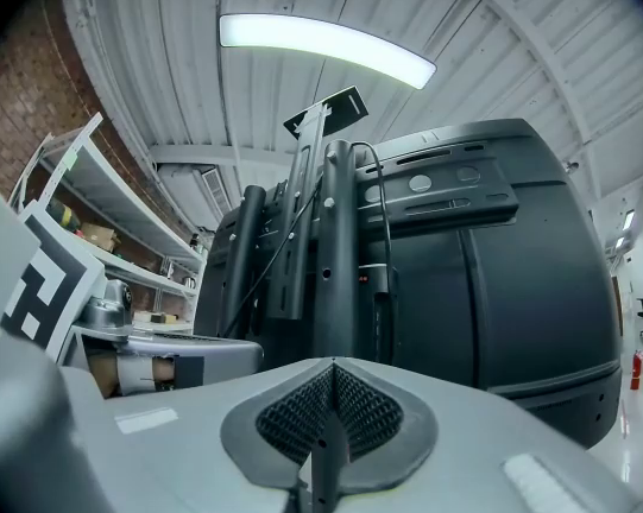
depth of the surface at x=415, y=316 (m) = 0.237
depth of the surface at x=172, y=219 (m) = 2.187
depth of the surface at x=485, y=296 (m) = 0.191
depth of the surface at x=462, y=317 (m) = 0.200
